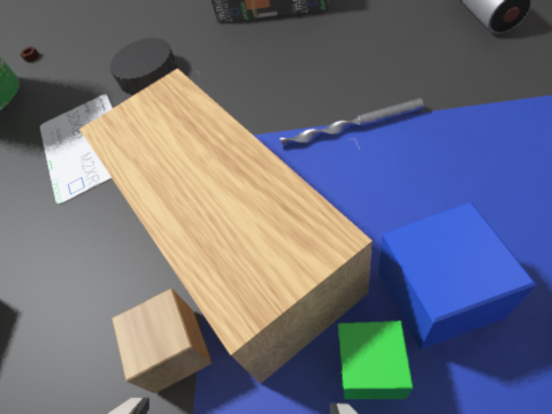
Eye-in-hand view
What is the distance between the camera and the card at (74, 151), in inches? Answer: approximately 10.6 inches
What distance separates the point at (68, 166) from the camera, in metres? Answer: approximately 0.261 metres
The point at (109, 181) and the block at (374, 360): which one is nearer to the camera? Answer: the block at (374, 360)
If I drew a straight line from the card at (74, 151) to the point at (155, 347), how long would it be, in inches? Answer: approximately 6.8 inches
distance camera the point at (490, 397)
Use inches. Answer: approximately 6.1 inches
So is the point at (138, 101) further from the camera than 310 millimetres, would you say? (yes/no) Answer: no
